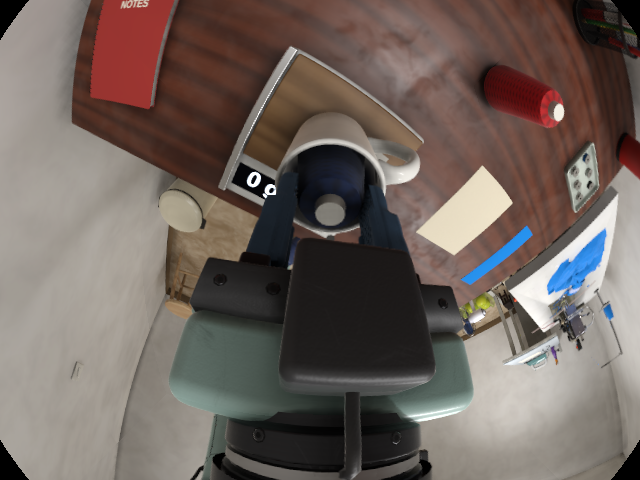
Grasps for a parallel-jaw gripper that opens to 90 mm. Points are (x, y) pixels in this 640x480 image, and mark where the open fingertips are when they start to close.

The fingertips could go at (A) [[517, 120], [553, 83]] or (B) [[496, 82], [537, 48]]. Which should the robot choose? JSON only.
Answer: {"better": "A", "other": "misses"}

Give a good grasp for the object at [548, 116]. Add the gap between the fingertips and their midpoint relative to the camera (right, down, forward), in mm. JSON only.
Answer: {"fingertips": [[527, 129], [539, 70]], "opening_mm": 68, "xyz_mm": [216, -141, 123]}

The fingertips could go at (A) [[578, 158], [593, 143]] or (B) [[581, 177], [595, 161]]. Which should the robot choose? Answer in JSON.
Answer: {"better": "B", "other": "off_balance"}

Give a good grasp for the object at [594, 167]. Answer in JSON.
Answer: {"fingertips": [[580, 164], [591, 137]]}

